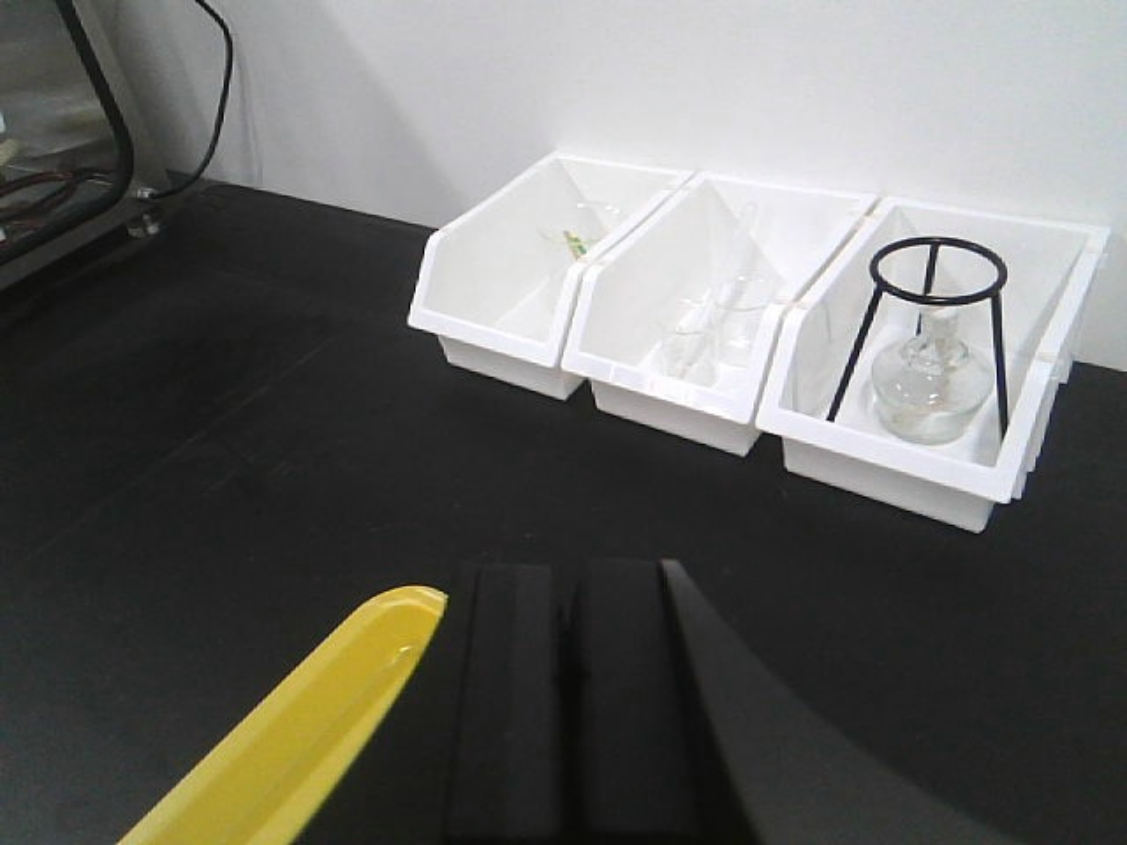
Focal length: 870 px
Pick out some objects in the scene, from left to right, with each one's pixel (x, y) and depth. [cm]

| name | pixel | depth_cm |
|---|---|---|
| yellow plastic tray | [266, 778] | 46.9 |
| white plastic bin | [497, 286] | 80.3 |
| white plastic bin | [617, 340] | 69.0 |
| round glass flask | [928, 386] | 60.6 |
| white plastic bin | [1052, 264] | 62.1 |

